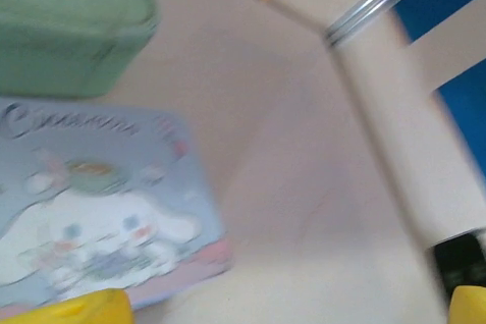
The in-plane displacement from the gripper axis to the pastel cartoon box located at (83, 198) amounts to 11.6 centimetres left and 4.8 centimetres down.
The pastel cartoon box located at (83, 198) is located 17.5 centimetres from the end effector's fingertips.
